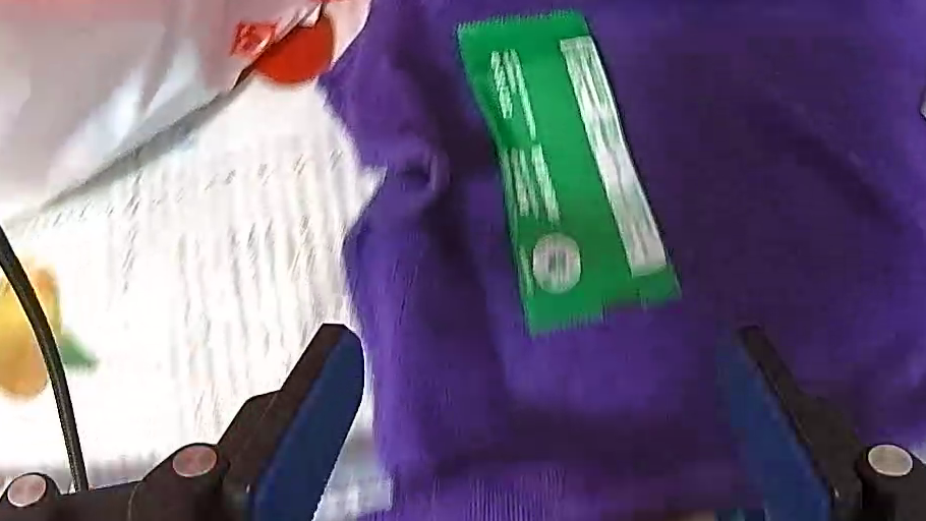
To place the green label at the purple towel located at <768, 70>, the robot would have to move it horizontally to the right in the image.
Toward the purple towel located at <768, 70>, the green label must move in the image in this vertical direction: up.
